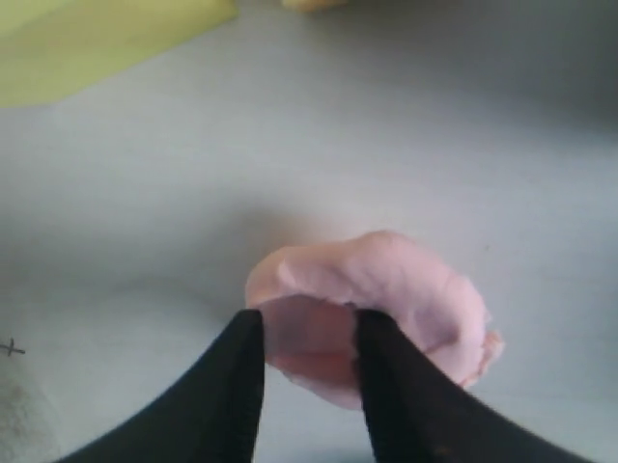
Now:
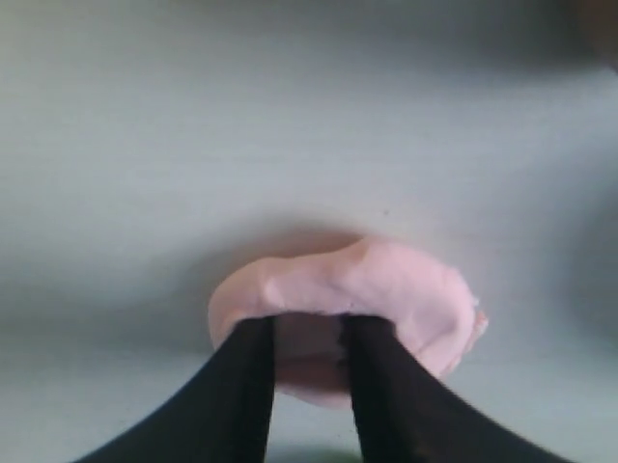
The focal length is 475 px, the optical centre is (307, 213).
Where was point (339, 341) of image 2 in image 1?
moved
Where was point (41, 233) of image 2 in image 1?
[185, 237]
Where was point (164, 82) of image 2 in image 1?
[307, 122]
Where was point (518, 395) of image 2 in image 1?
[589, 432]
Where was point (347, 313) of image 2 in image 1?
moved
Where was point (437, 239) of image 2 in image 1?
[528, 277]
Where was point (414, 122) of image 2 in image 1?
[518, 171]
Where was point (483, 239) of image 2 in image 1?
[571, 281]
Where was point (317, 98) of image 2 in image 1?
[433, 144]
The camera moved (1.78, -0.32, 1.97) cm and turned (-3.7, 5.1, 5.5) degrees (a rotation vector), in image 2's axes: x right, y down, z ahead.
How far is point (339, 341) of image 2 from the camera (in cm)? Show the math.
Match in image 1: it moved, so can't triangulate
Estimated depth ≈ 11.5 cm
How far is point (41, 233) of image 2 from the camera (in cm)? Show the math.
Match in image 1: (185, 237)
Lens distortion: small
Corrected for the turn = (185, 237) rotated by (3.7, -5.1, -5.5) degrees = (141, 221)
Shift in x = 141 - 41 = 100 px
Pixels from centre = 141 - 307 = -166 px
Depth = (focal length * move right - pixels from centre * move ahead) / shift = (475 * 1.78 - (-166) * 1.97) / 100 = (845.5 - (-327.02)) / 100 = 1172.52 / 100 = 11.7 cm
